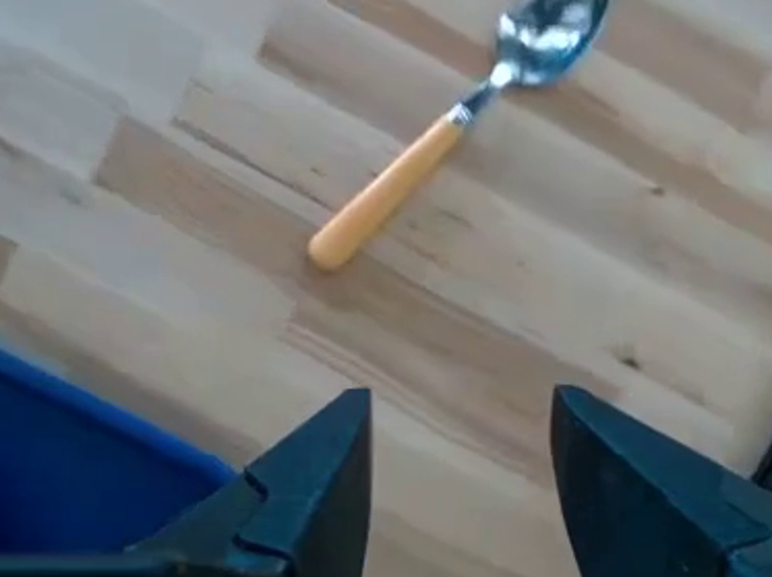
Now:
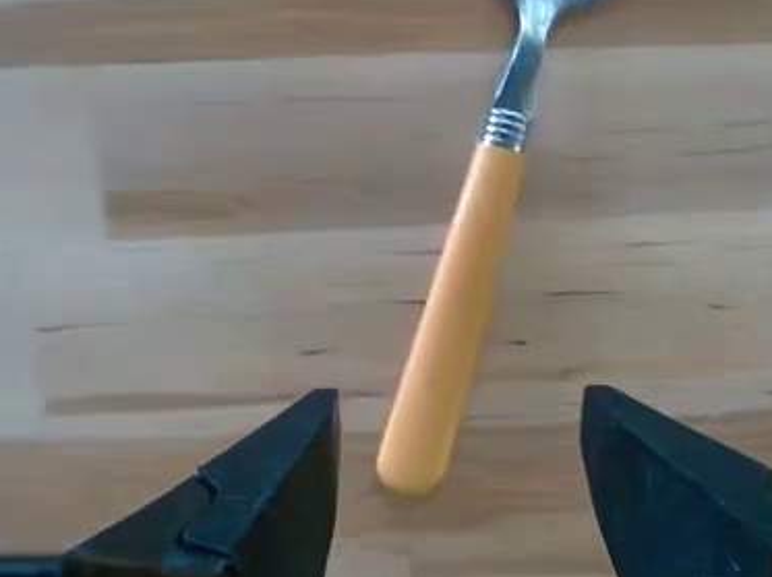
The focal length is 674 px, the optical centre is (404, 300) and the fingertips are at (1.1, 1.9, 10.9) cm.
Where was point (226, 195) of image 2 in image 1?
[315, 70]
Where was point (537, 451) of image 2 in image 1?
[393, 286]
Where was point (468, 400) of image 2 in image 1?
[371, 236]
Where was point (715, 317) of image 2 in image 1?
[516, 268]
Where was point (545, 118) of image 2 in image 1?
[481, 124]
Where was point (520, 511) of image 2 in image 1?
[368, 316]
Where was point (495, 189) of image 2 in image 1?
[439, 140]
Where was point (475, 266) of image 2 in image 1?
[407, 174]
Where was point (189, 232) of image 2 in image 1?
[289, 78]
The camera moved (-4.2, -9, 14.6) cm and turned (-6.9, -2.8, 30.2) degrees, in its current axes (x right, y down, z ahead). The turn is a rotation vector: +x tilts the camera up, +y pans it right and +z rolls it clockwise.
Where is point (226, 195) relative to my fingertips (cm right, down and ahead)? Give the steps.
In image 1: (315, 70)
Lens distortion: small
Corrected for the turn = (315, 70) rotated by (6.9, 2.8, -30.2) degrees = (215, 53)
Disparity in y = 53 - 195 = -142 px
Pixels from centre = 53 - 300 = -247 px
Depth = (focal length * move down - pixels from centre * move ahead) / disparity = (674 * (-9) - (-247) * 14.6) / (-142) = (-6066 - (-3606.2)) / (-142) = -2459.8 / (-142) = 17.3 cm
Right of the camera = (x - centre x) * depth / focal length = (226 - 404) * 17.3 / 674 = -4.6 cm
Down from the camera = (y - centre y) * depth / focal length = (195 - 300) * 17.3 / 674 = -2.7 cm
From the fingertips = (right, down, depth) - fingertips = (-4.6, -2.7, 17.3) - (1.1, 1.9, 10.9) = (-5.7, -4.6, 6.4) cm
Is that point where the fingertips would close? no
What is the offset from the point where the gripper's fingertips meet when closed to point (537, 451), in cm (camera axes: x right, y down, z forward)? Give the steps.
In image 1: (393, 286)
Lens distortion: small
Corrected for the turn = (393, 286) rotated by (6.9, 2.8, -30.2) degrees = (398, 207)
Disparity in y = 207 - 451 = -244 px
Pixels from centre = 207 - 300 = -93 px
Depth = (focal length * move down - pixels from centre * move ahead) / disparity = (674 * (-9) - (-93) * 14.6) / (-244) = (-6066 - (-1357.8)) / (-244) = -4708.2 / (-244) = 19.3 cm
Right of the camera = (x - centre x) * depth / focal length = (537 - 404) * 19.3 / 674 = 3.8 cm
Down from the camera = (y - centre y) * depth / focal length = (451 - 300) * 19.3 / 674 = 4.3 cm
From the fingertips = (right, down, depth) - fingertips = (3.8, 4.3, 19.3) - (1.1, 1.9, 10.9) = (2.7, 2.4, 8.4) cm
Is that point where the fingertips would close? no
